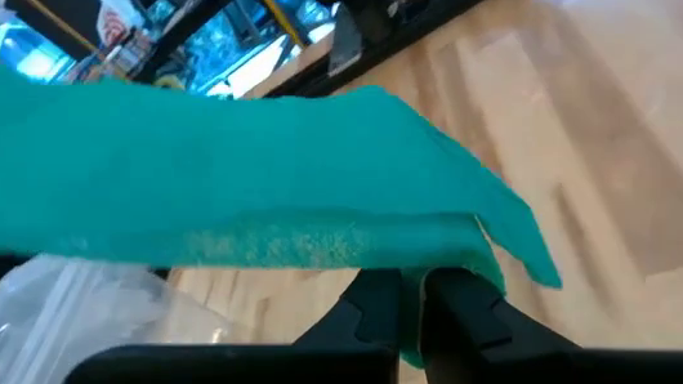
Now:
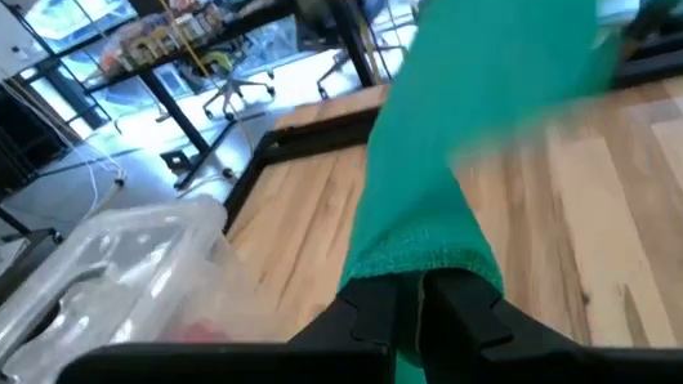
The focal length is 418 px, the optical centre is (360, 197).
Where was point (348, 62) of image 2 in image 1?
[295, 46]
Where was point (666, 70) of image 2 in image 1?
out of view
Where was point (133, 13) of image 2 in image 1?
[73, 63]
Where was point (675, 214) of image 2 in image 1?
[597, 88]
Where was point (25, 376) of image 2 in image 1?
out of view
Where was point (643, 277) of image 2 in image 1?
[574, 169]
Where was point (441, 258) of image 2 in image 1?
on the gripper
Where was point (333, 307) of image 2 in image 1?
on the gripper
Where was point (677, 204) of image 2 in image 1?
[596, 77]
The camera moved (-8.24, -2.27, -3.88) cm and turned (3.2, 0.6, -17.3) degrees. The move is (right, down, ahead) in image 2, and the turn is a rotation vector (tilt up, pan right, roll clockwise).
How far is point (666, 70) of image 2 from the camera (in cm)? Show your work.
Match in image 1: out of view, so can't triangulate
Depth: about 47.4 cm
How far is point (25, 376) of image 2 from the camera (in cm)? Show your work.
Match in image 1: out of view, so can't triangulate
Depth: about 29.0 cm
